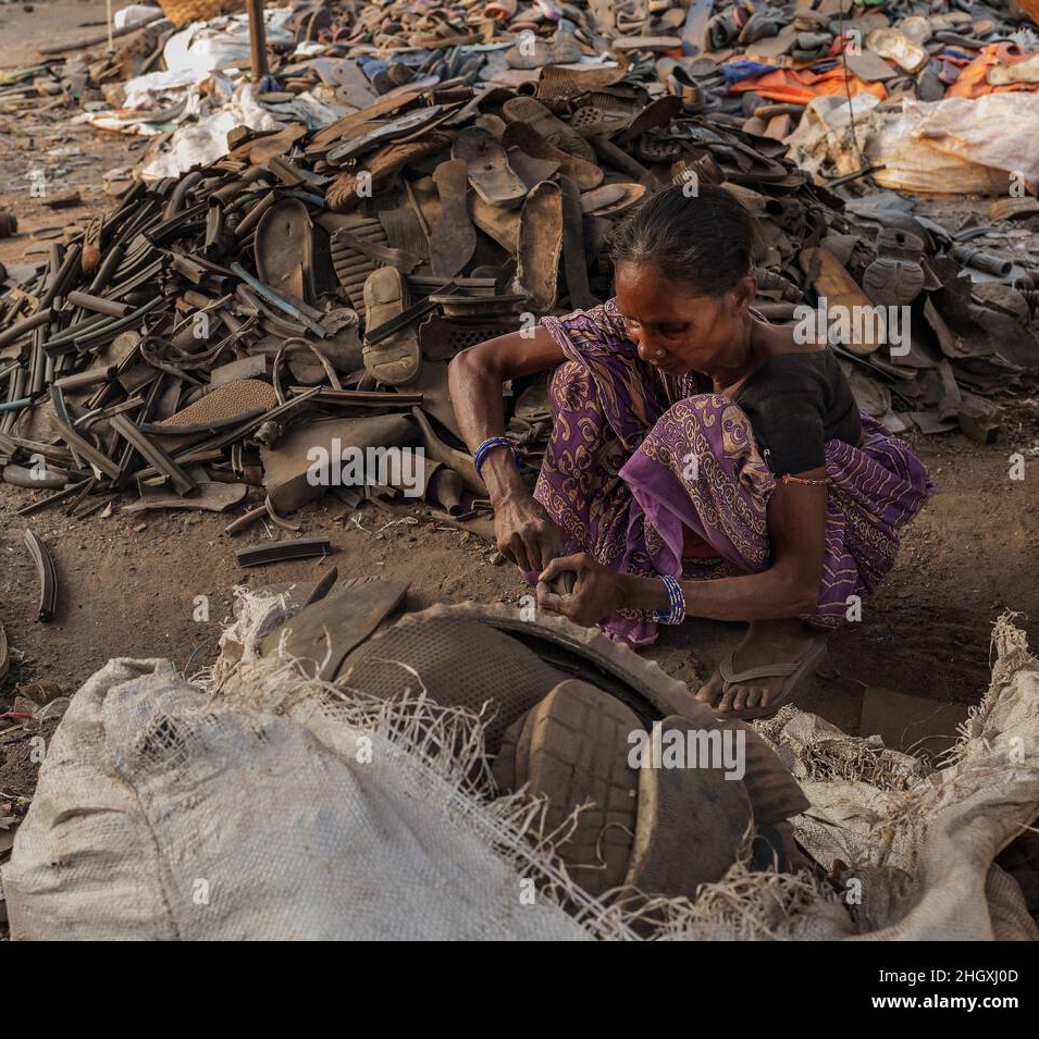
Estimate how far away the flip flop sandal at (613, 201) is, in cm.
448.8
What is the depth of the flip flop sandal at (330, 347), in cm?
451.6
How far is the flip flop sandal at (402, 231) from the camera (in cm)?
469.1
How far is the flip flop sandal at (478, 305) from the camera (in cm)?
418.0
